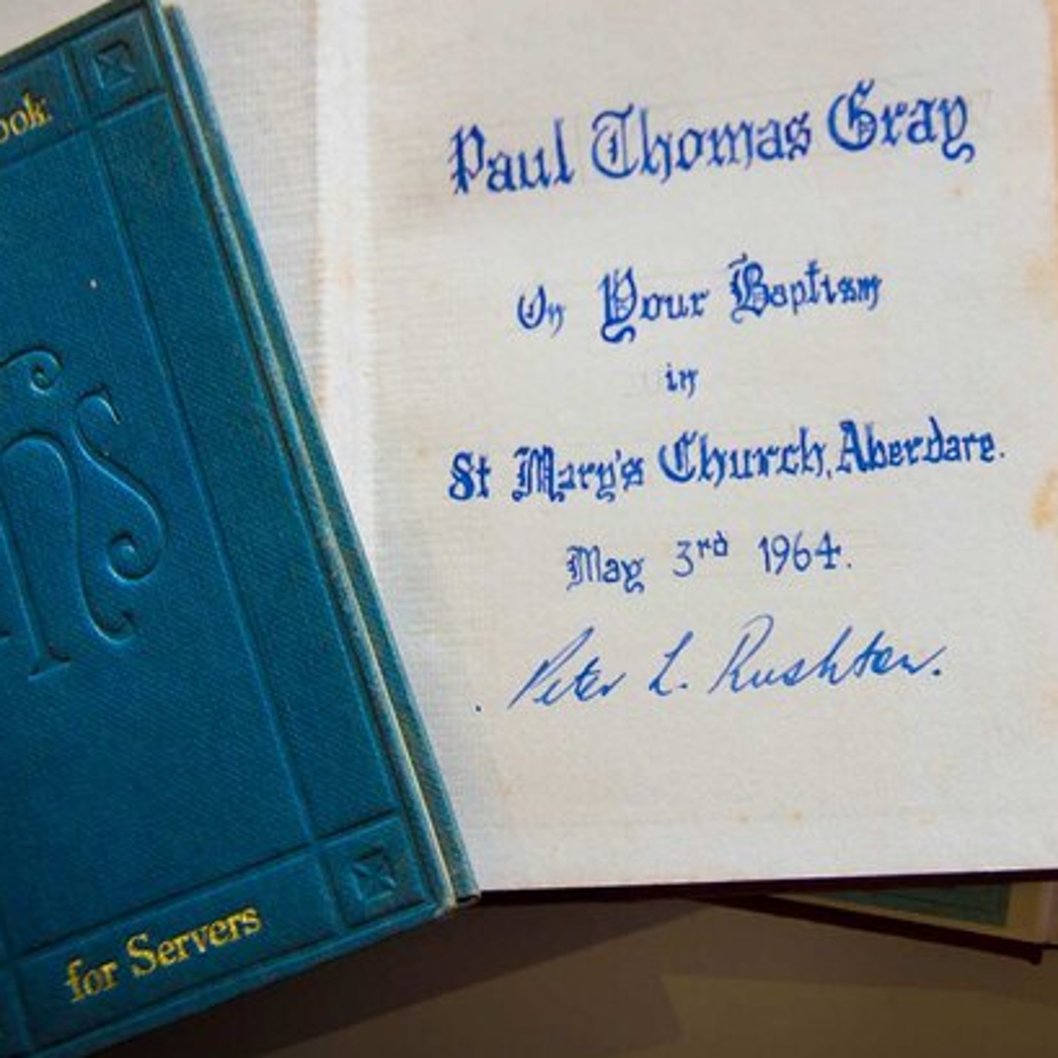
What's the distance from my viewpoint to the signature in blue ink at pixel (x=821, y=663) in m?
Somewhere near 0.258 metres.

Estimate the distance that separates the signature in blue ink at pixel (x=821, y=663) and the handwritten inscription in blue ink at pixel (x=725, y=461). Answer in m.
My estimate is 0.033 metres.

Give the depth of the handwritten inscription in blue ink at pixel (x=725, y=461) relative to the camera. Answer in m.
Roughly 0.260 metres.

